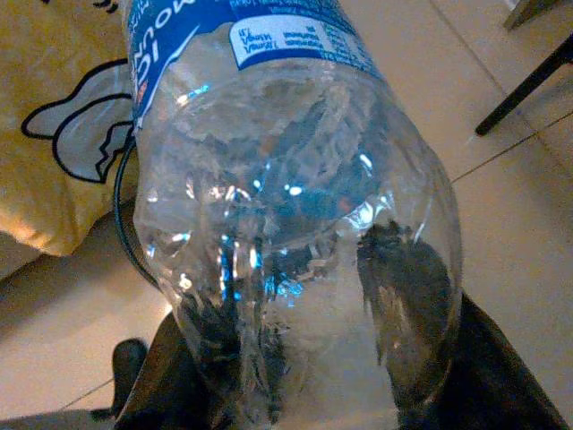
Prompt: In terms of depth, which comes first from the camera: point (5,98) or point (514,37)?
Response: Point (5,98)

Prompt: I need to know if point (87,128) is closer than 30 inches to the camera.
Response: Yes

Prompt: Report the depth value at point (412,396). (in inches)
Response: 2.4 inches

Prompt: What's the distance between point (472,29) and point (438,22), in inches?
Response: 2.5 inches

